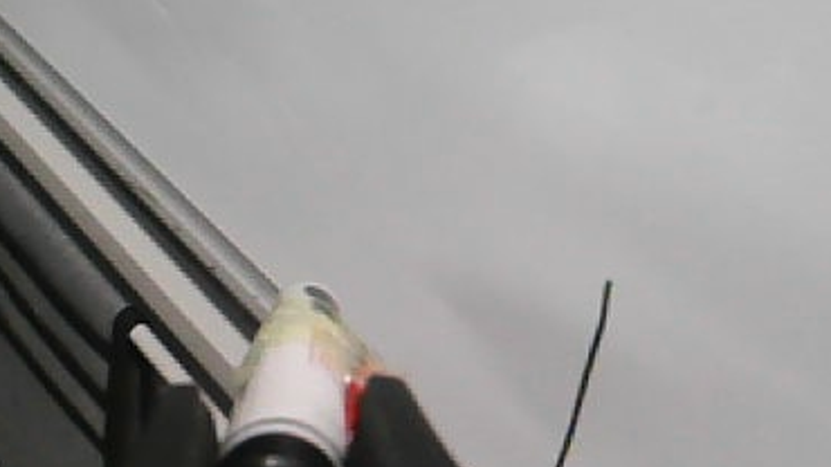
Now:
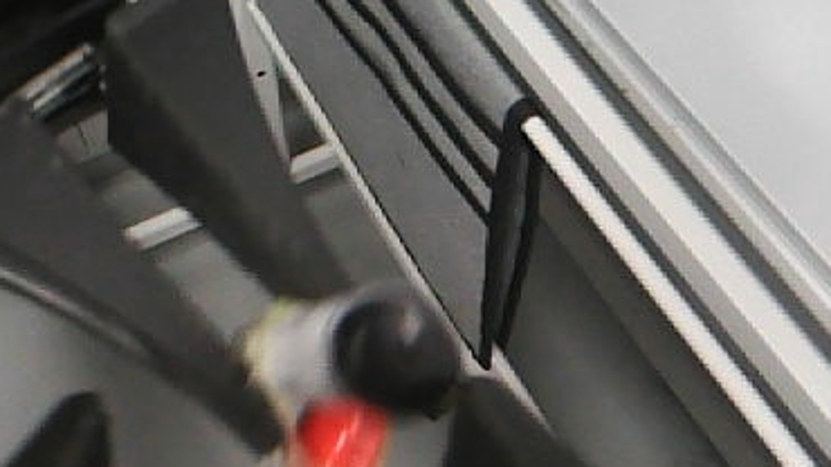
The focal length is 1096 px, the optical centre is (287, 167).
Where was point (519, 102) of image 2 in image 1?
[125, 310]
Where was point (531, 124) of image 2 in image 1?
[138, 332]
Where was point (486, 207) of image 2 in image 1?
[100, 433]
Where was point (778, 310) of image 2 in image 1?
out of view
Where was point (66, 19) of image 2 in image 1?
moved
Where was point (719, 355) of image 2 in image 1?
out of view
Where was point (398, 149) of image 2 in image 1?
[11, 390]
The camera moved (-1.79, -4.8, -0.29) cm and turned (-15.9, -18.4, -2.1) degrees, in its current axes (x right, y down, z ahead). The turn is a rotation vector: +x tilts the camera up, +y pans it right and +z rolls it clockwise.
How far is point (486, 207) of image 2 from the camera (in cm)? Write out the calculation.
Same point in image 1: (100, 433)
Lens distortion: small
Corrected for the turn = (100, 433) rotated by (15.9, 18.4, 2.1) degrees = (454, 121)
Parallax in y = 121 - 207 = -86 px
Pixels from centre = 121 - 167 = -46 px
Depth = (focal length * move down - pixels from centre * move ahead) / parallax = (1096 * (-4.8) - (-46) * (-0.29)) / (-86) = (-5260.8 - 13.34) / (-86) = -5274.14 / (-86) = 61.3 cm
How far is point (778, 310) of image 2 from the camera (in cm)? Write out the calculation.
Same point in image 1: out of view, so can't triangulate
Depth: about 38.9 cm
